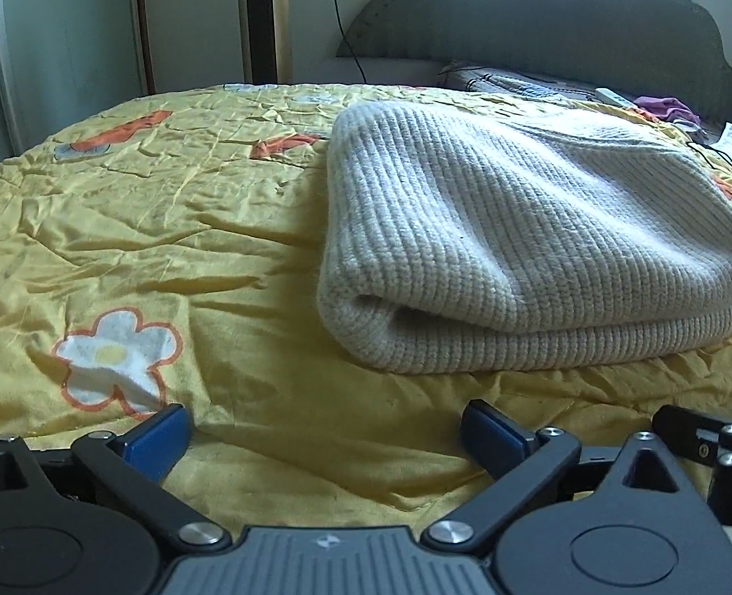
Work out how far the cream ribbed knit garment located at <531, 235> is from the camera's viewpoint. [millimetres] Leave out the unit. 163
Does the grey headboard located at <559, 25> fall at a range of less than 2000 millimeters from the camera? Answer yes or no. Yes.
Please determine how far apart the white flower located at <116, 355> and the tower fan located at <261, 5> are. [millimetres] Leave out the unit. 1051
Is the gap between the camera and the yellow bedspread located at <161, 224> smaller than 300 millimeters? Answer yes or no. Yes.
Can you measure pixel <603, 91> to the cream ribbed knit garment located at <531, 235>, in millimetres? Leave out the unit. 1328
Work out how far the pillow located at <514, 85> is from the camera's viewpoint. [millimetres] Leave out the unit. 1002
